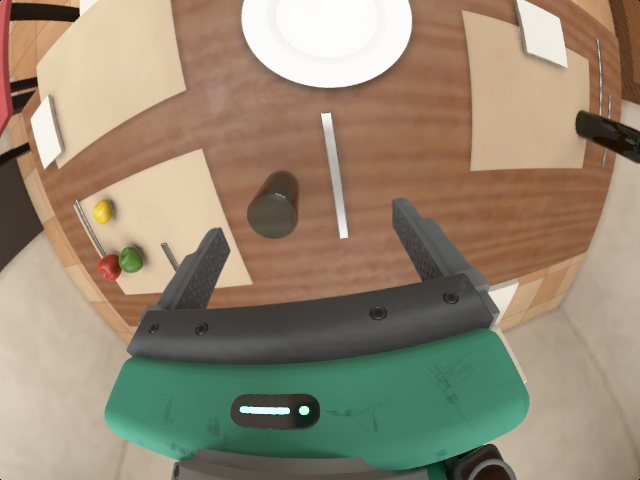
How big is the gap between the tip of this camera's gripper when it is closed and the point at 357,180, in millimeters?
290

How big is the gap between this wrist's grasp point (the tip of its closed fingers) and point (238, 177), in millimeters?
305

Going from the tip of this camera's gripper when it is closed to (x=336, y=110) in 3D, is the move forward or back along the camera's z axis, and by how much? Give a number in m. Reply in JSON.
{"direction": "forward", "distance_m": 0.195}

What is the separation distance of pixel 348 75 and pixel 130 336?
10.255ft

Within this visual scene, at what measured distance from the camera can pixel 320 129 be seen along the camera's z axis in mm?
364

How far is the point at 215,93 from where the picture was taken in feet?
1.048

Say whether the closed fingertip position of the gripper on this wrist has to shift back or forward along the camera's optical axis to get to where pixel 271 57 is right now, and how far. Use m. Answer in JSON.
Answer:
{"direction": "forward", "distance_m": 0.129}

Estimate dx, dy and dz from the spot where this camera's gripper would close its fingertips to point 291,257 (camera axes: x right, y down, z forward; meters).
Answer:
(-0.051, 0.046, 0.351)

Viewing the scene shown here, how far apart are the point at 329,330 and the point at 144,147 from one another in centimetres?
49.5

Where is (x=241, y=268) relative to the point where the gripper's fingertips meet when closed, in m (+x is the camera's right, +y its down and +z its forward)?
(-0.165, 0.072, 0.360)

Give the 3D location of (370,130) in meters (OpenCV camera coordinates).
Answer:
(0.084, -0.182, 0.366)

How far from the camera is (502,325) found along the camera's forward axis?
206.3cm

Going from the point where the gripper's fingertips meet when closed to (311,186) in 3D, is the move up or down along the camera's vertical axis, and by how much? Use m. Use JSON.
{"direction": "up", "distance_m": 0.086}

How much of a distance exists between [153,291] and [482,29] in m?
0.976

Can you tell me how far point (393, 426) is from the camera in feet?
0.110

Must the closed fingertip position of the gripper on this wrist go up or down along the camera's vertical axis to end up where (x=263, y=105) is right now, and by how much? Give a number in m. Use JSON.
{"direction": "up", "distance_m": 0.207}

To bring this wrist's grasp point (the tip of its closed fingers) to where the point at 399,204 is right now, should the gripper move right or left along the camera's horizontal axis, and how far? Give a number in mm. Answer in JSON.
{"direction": "right", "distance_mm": 56}

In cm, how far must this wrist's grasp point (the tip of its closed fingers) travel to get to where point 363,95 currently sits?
29.7

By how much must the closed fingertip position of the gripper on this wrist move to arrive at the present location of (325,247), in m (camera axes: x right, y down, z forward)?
(0.020, 0.024, 0.340)

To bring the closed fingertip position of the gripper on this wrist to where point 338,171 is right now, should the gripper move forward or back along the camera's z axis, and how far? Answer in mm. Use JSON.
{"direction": "forward", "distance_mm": 247}
